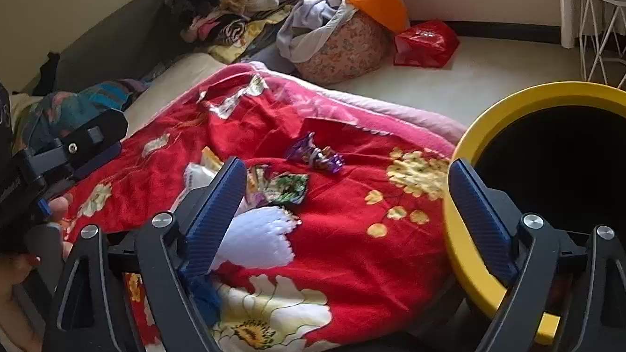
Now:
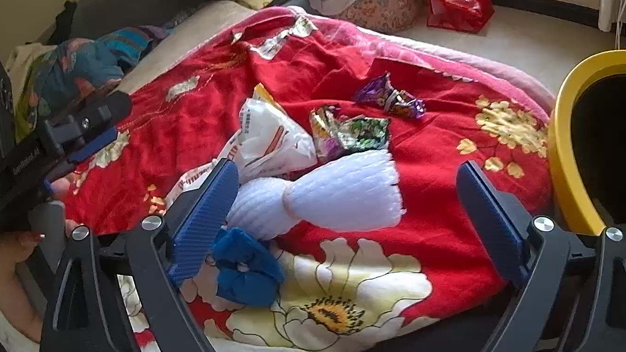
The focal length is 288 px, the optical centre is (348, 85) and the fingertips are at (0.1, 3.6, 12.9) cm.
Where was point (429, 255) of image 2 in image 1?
[332, 291]
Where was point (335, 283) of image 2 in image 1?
[256, 310]
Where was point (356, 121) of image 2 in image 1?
[281, 177]
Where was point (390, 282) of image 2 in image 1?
[297, 310]
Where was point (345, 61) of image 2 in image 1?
[282, 121]
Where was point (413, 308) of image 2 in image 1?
[314, 333]
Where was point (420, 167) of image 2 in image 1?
[329, 217]
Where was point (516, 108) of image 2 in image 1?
[428, 156]
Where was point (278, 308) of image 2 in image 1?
[217, 328]
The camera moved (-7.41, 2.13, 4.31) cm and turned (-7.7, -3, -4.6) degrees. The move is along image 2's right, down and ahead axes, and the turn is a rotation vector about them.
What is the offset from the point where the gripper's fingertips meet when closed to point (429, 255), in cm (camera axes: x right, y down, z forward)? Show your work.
Same point in image 1: (332, 291)
Lens distortion: too large to triangulate
Depth ~ 17.6 cm
Right of the camera ~ 5.9 cm
Down from the camera ~ 12.3 cm
Offset = (right, down, depth) - fingertips = (5.9, 12.3, 17.6) - (0.1, 3.6, 12.9) = (5.8, 8.7, 4.7) cm
If I closed now, would that point be between the fingertips? no
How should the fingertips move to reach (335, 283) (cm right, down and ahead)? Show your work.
Same point in image 1: (256, 310)
Lens distortion: too large to triangulate
Depth ~ 16.5 cm
Right of the camera ~ -0.9 cm
Down from the camera ~ 13.8 cm
Offset = (right, down, depth) - fingertips = (-0.9, 13.8, 16.5) - (0.1, 3.6, 12.9) = (-1.0, 10.2, 3.6) cm
If I closed now, would that point be between the fingertips? no
